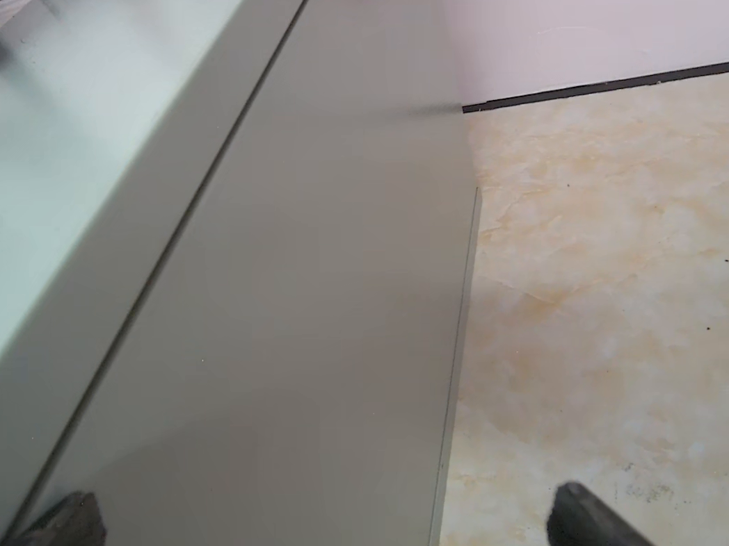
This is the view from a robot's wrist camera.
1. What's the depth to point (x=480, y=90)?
638 millimeters
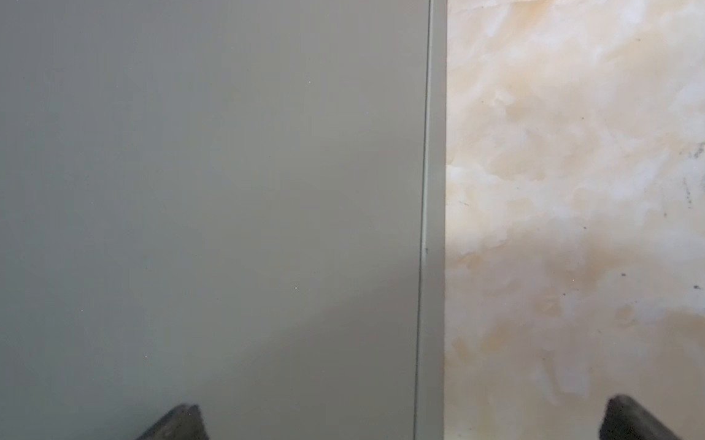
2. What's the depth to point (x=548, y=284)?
180 millimeters
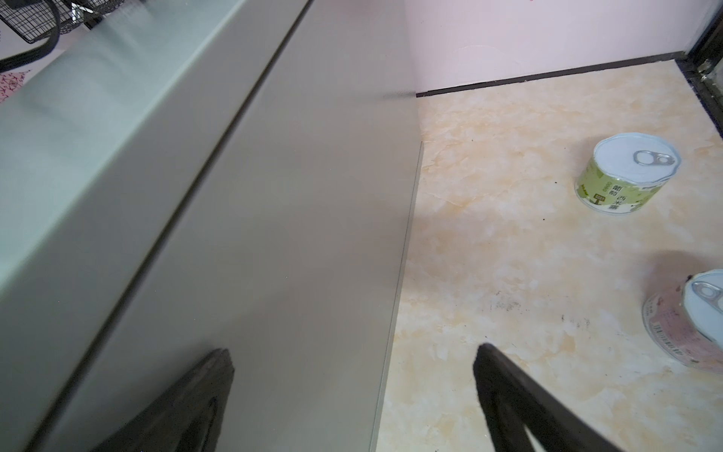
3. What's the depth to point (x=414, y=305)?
354 millimeters
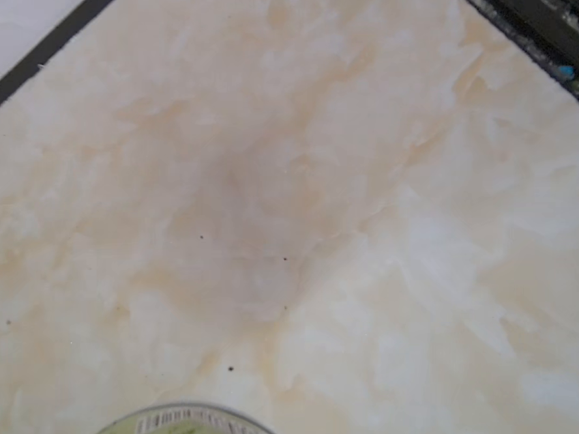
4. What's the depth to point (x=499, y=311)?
206 millimeters
